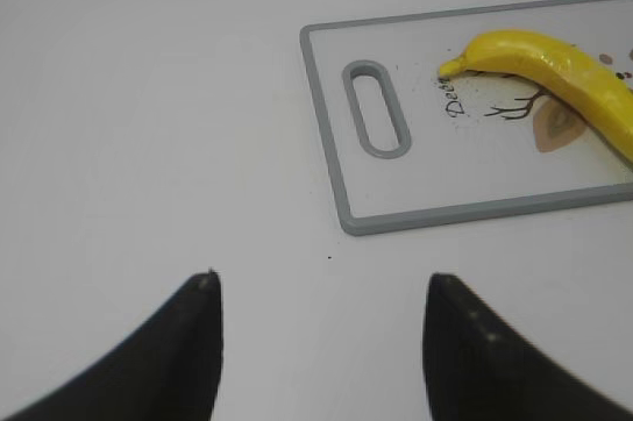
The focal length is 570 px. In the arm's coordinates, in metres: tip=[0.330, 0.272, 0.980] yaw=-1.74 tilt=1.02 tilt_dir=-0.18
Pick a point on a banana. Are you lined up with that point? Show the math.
Banana: at (531, 55)
Spot straight below the gripper: below the picture
Error right in the picture ≈ 0.173 m
Error up in the picture ≈ 0.305 m
Picture right, in the arm's axes = (cos(yaw), sin(yaw)) = (cos(-1.74), sin(-1.74)) = (-0.168, -0.986)
Picture up, in the arm's axes = (-sin(yaw), cos(yaw)) = (0.986, -0.168)
Move = error right × picture right + error up × picture up = 0.173 × (-0.168, -0.986) + 0.305 × (0.986, -0.168) = (0.272, -0.222) m
Target = tip + move = (0.330, 0.272) + (0.272, -0.222) = (0.602, 0.050) m
Distance to move = √(0.272² + (-0.222)²) = 0.351 m
Lined up (within 0.02 m)? 0.351 ≥ 0.02, so no
